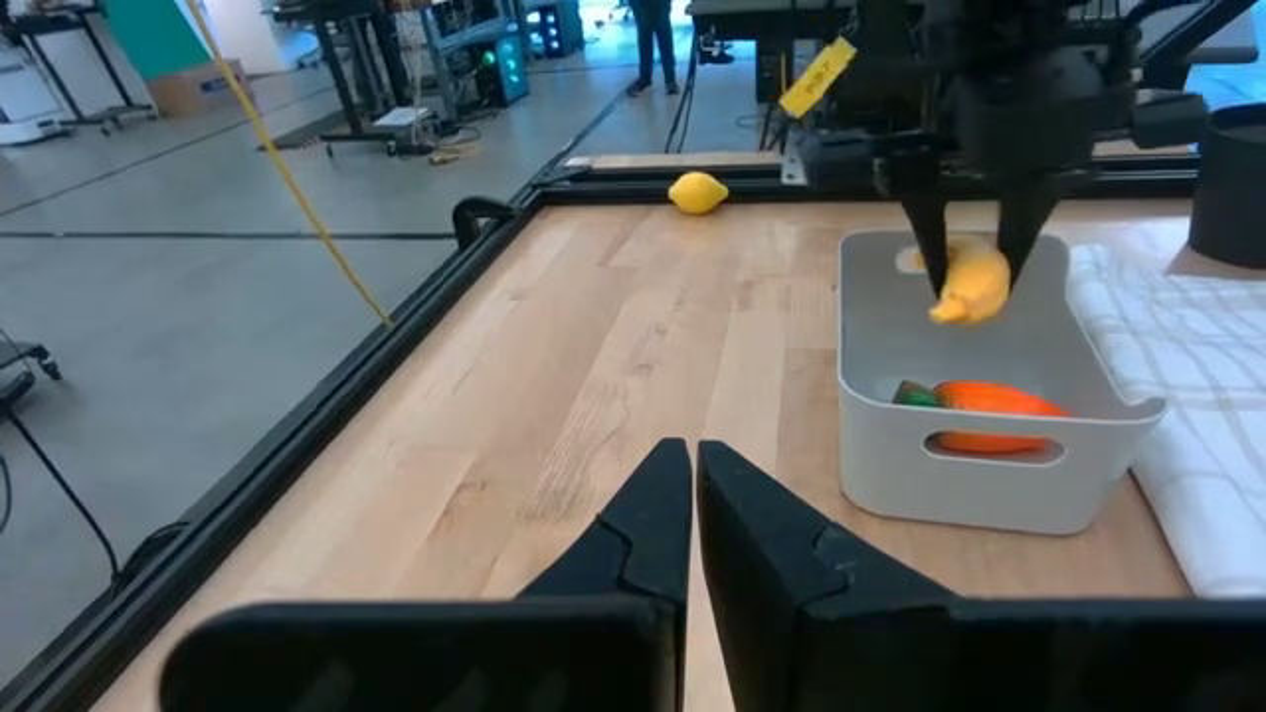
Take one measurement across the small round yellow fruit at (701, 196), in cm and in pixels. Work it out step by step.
True size: about 5.2 cm
Edge pixels: (680, 176), (714, 209)
Size in pixels = sqrt((714 - 680)^2 + (209 - 176)^2) = 47 px
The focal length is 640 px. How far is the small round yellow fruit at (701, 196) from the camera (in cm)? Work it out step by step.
Depth = focal length * true size / size in pixels = 640 * 5.2 / 47 = 70.8 cm
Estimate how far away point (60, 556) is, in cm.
166.9
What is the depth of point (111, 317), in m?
2.882
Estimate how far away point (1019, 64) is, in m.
0.291
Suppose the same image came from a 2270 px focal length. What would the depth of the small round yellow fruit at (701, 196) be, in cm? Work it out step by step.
Depth = focal length * true size / size in pixels = 2270 * 5.2 / 47 = 251.1 cm
